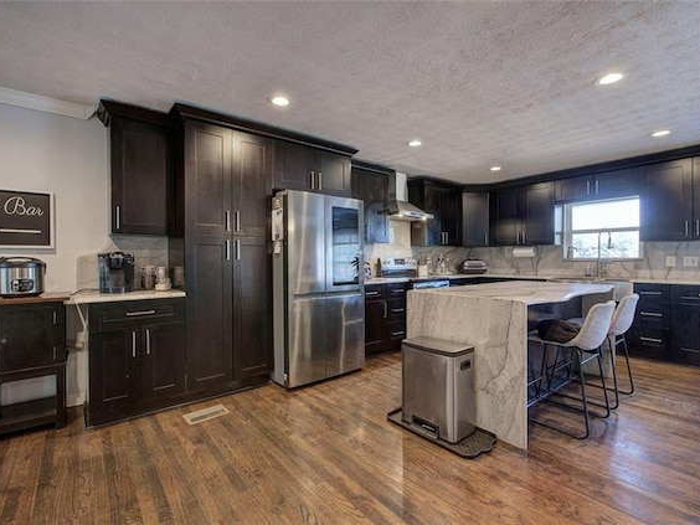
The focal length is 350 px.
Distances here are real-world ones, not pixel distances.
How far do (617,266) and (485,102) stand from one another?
140 inches

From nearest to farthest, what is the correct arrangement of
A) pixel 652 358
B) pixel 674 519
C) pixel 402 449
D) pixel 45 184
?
pixel 674 519 → pixel 402 449 → pixel 45 184 → pixel 652 358

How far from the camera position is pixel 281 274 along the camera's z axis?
327 centimetres

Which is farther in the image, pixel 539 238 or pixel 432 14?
pixel 539 238

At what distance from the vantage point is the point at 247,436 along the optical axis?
2.39m

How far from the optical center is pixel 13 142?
103 inches

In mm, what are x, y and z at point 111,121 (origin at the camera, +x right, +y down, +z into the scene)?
(-1941, -1148, 2775)

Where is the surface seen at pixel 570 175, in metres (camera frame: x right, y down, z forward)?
(3.14, -1.24, 5.05)

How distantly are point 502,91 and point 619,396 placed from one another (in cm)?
279

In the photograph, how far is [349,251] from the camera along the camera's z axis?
3.75m

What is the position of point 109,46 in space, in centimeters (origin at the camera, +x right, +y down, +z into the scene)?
(-142, -127, 201)

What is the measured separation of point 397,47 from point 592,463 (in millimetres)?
2714

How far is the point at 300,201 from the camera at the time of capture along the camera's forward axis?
328 centimetres

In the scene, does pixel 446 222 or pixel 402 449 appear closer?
pixel 402 449

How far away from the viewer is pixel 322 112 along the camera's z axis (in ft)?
9.74

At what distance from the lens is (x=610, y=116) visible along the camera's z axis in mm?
3135

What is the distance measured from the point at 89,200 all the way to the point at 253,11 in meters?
2.23

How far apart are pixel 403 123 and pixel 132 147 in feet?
7.79

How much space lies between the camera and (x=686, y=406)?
2.89 m

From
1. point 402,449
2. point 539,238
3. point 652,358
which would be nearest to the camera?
point 402,449

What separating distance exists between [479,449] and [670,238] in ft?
13.0

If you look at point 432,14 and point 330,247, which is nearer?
point 432,14

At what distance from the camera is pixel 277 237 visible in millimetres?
3266
